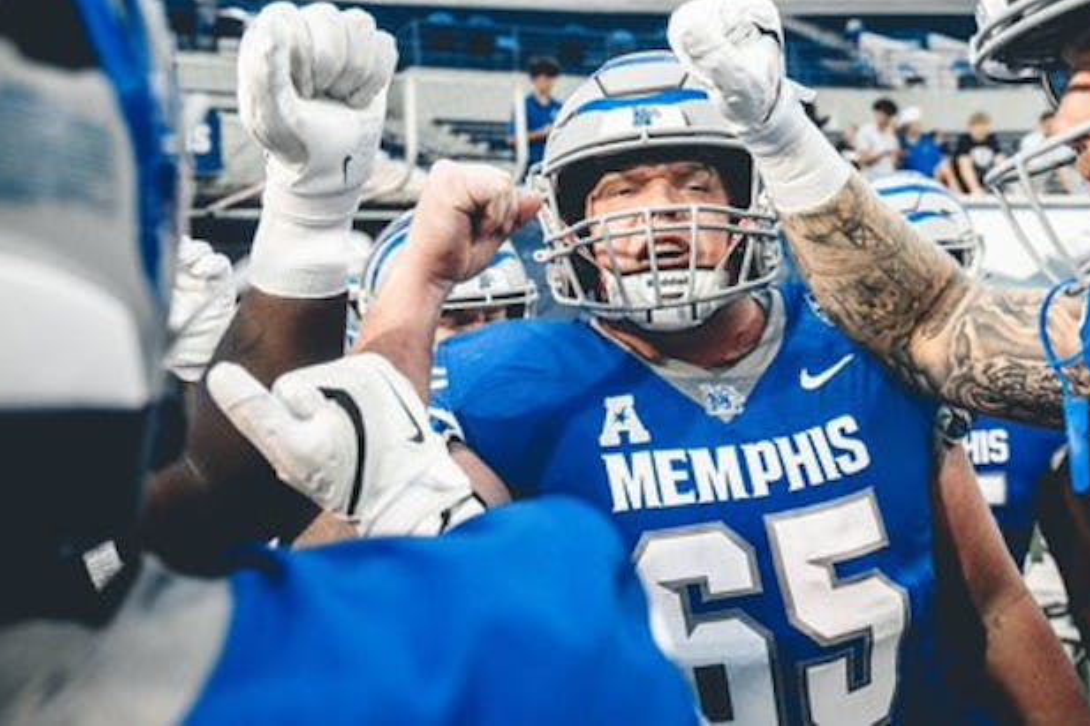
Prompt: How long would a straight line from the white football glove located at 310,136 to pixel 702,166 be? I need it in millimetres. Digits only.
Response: 413

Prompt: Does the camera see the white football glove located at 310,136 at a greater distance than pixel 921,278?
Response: nope

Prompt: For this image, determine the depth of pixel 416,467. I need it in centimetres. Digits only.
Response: 68.1

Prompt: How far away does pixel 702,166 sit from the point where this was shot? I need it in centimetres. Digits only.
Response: 112.3

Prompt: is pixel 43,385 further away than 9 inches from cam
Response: yep

